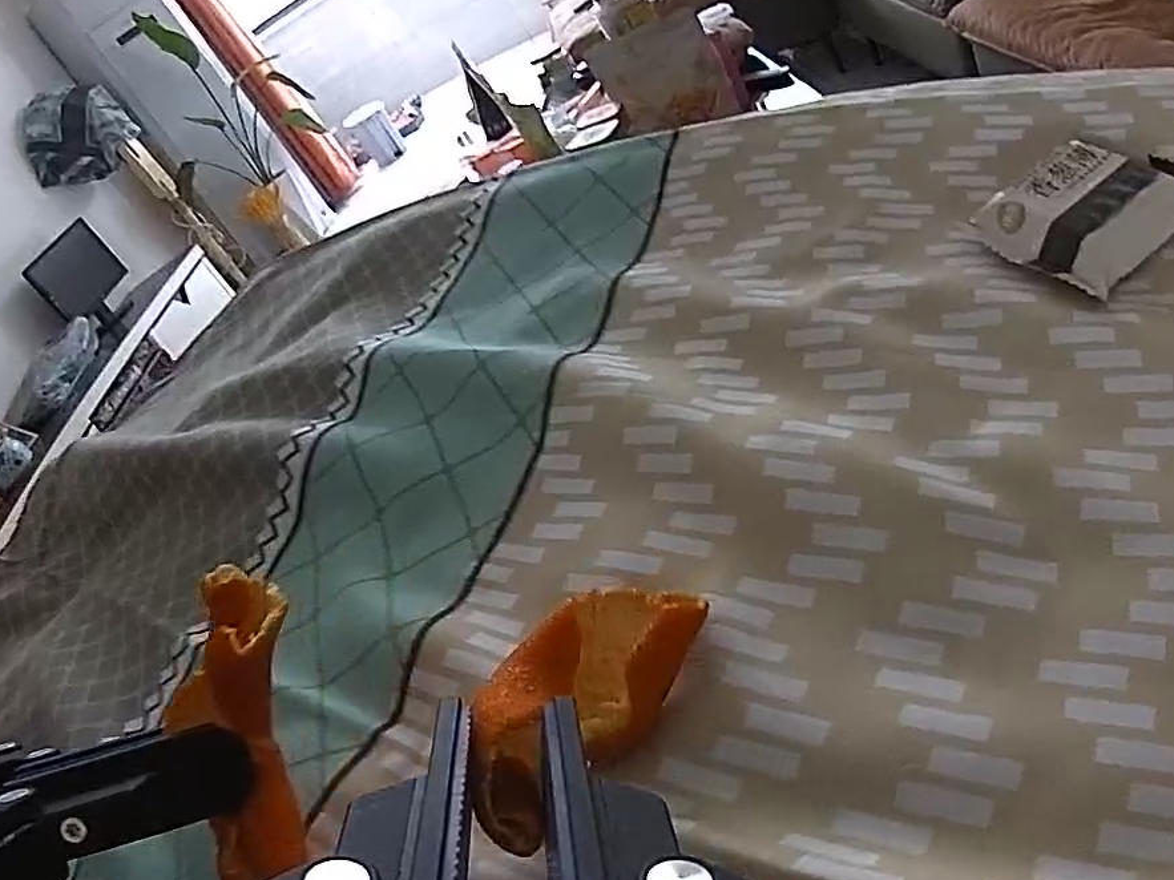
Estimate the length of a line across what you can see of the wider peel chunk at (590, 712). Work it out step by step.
True size: about 2.9 cm
Endpoints: (520, 641), (631, 753)
Size in the image = sqrt((631 - 520)^2 + (753 - 641)^2) = 158 px
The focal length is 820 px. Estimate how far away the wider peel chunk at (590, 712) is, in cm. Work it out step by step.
Distance = focal length * true size / size in the image = 820 * 2.9 / 158 = 15.1 cm
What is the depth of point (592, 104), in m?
1.16
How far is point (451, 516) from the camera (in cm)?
22.2
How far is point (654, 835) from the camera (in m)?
0.09
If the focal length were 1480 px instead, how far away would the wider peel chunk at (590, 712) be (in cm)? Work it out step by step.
Distance = focal length * true size / size in the image = 1480 * 2.9 / 158 = 27.2 cm
